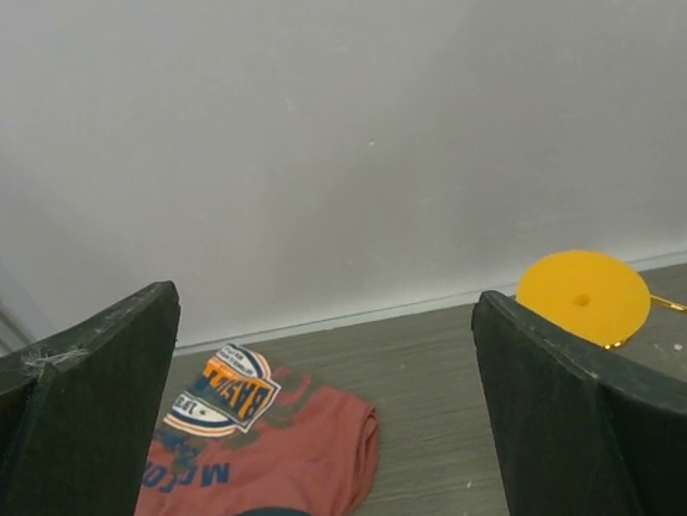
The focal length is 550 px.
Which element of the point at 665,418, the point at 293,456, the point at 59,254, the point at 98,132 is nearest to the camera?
the point at 665,418

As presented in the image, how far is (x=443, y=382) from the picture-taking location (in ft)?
1.98

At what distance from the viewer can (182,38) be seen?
452mm

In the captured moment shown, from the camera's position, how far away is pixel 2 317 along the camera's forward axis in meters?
0.66

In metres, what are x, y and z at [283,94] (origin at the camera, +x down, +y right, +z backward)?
(-0.149, -0.054, -0.494)

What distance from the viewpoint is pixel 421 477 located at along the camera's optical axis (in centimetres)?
53.7

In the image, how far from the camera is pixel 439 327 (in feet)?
2.14

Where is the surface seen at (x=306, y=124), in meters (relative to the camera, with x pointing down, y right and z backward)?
(-0.127, -0.035, -0.517)

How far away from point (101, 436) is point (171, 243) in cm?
53.1

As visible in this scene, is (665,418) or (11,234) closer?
(665,418)

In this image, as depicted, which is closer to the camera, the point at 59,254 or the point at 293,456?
the point at 293,456

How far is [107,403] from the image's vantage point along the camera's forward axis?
10.4cm

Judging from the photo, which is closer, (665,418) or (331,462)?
(665,418)

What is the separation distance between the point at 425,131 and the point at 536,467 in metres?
0.46

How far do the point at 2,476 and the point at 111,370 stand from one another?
0.115 ft

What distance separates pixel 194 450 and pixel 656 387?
579mm

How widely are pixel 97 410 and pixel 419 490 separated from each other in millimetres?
485

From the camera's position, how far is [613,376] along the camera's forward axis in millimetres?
88

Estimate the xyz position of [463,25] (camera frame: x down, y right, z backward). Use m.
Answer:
(-0.198, 0.102, -0.460)

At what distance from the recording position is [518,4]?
45.1cm

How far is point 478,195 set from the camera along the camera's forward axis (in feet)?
1.94

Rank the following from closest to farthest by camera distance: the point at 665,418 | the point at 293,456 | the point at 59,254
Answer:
the point at 665,418
the point at 293,456
the point at 59,254

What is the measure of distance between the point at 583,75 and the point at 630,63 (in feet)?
0.14
